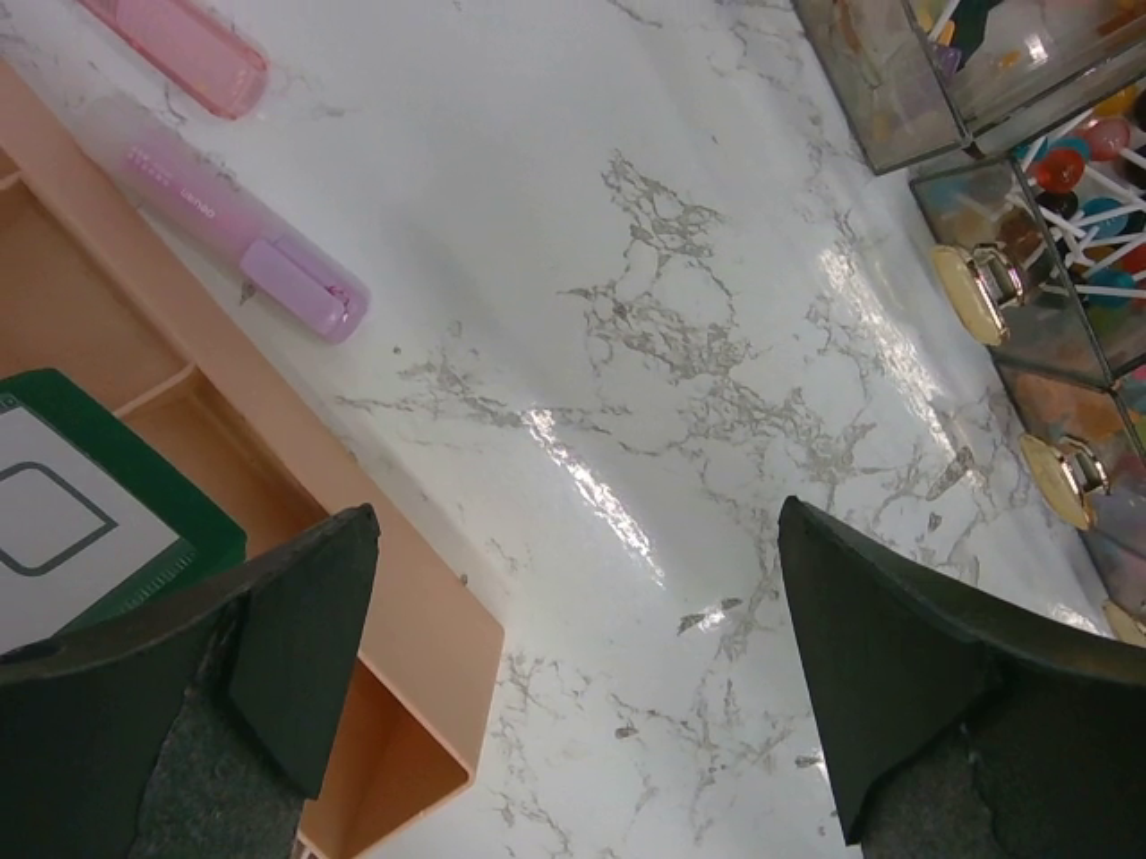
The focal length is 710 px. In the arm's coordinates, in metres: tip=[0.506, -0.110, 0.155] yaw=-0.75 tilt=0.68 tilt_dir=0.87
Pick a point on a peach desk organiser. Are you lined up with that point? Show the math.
Peach desk organiser: pixel (101, 305)
Going straight down, the gripper lands at: (594, 410)
Error right in the image ≈ -0.173 m
Error up in the image ≈ 0.045 m
Image right, in the arm's axes = (cos(yaw), sin(yaw)) = (cos(-0.75), sin(-0.75)) = (0.732, -0.682)
Image up, in the arm's axes = (-sin(yaw), cos(yaw)) = (0.682, 0.732)
Move = error right × image right + error up × image up = -0.173 × (0.732, -0.682) + 0.045 × (0.682, 0.732) = (-0.096, 0.151) m
Goal = tip + move = (0.506, -0.110) + (-0.096, 0.151) = (0.410, 0.041) m
Distance to move = √((-0.096)² + 0.151²) = 0.179 m
Lined up (within 0.02 m)? 0.179 ≥ 0.02, so no
